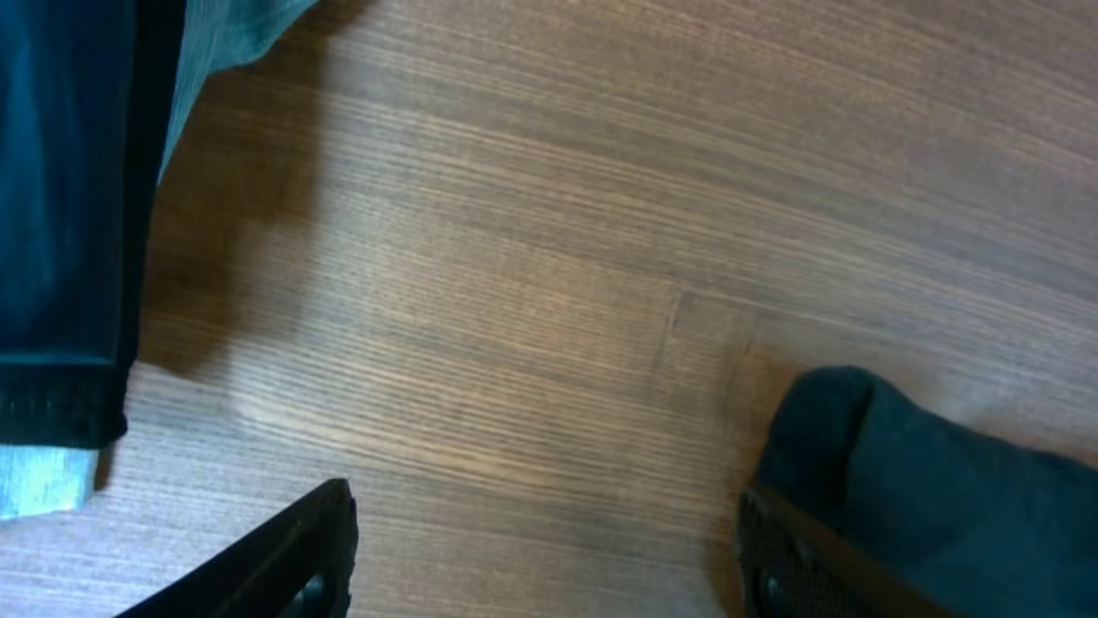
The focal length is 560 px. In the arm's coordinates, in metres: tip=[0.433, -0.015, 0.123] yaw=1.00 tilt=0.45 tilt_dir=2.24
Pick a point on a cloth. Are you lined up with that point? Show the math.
Cloth: pixel (966, 508)
Spot straight below the gripper: (495, 382)
Offset right in the picture ≈ 0.198 m
Offset up in the picture ≈ -0.053 m
Picture right, in the arm's axes = (cos(yaw), sin(yaw)) = (cos(1.00), sin(1.00)) = (0.540, 0.841)
Picture up, in the arm's axes = (-sin(yaw), cos(yaw)) = (-0.841, 0.540)
Move = offset right · picture right + offset up · picture up = 0.198 · (0.540, 0.841) + (-0.053) · (-0.841, 0.540) = (0.151, 0.138) m
New position = tip + move = (0.433, -0.015) + (0.151, 0.138) = (0.584, 0.123) m
Distance to move = √(0.151² + 0.138²) = 0.205 m
Lined up (within 0.02 m)? 0.205 ≥ 0.02, so no
